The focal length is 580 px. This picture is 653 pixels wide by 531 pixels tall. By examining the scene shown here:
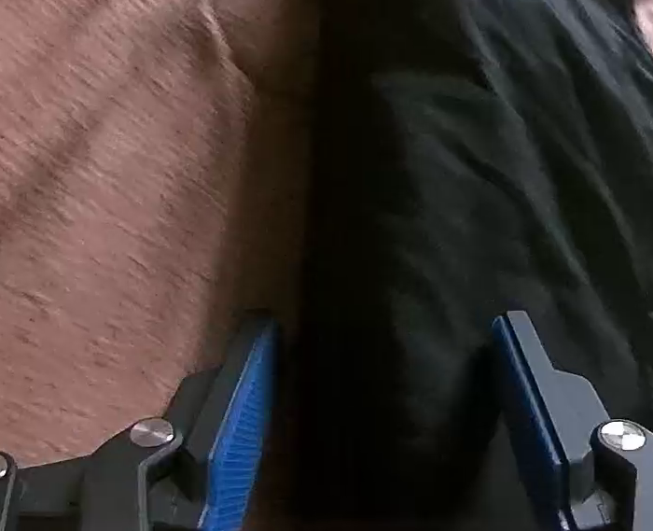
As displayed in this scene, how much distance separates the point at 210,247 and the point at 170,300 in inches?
0.56

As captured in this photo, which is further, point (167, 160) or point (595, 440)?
point (167, 160)

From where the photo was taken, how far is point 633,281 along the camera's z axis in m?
0.14

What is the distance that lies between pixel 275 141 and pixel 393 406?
2.43 inches

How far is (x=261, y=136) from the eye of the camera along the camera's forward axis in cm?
12.1

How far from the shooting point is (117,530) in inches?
2.44

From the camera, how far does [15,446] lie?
77 millimetres

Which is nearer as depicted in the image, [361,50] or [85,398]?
[85,398]

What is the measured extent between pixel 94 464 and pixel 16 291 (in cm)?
2.9

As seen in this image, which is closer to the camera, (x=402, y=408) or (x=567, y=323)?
(x=402, y=408)

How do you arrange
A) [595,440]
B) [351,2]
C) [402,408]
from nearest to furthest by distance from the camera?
[595,440] → [402,408] → [351,2]

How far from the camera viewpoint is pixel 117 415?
0.09 meters

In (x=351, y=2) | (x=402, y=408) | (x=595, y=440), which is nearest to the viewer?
(x=595, y=440)

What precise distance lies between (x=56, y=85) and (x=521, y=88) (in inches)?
4.08

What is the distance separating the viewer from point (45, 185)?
0.08 m

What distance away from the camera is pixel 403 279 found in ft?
0.35

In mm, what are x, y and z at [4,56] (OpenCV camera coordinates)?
(-55, -32, 80)

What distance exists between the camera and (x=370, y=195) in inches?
4.39

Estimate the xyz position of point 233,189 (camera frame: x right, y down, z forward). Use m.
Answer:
(-0.019, -0.015, 0.114)

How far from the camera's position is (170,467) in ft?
0.25

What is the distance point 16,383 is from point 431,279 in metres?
0.08

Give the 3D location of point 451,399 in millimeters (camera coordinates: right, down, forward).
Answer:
(23, 26, 105)

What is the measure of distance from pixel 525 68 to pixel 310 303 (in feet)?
0.26
